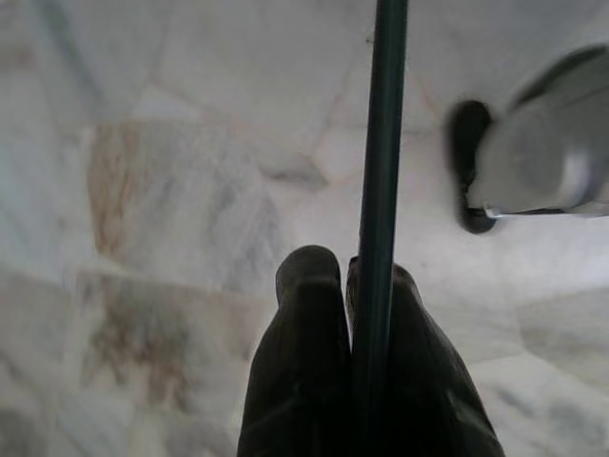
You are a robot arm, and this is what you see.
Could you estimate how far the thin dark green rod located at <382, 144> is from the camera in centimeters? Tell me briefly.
The thin dark green rod located at <382, 144> appears at a camera distance of 6.3 cm.
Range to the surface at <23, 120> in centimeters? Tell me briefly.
The surface at <23, 120> sits 84.2 cm from the camera.
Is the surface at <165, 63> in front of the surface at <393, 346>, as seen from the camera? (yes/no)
No
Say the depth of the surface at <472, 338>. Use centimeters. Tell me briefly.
The camera sees the surface at <472, 338> at a depth of 64.3 cm.
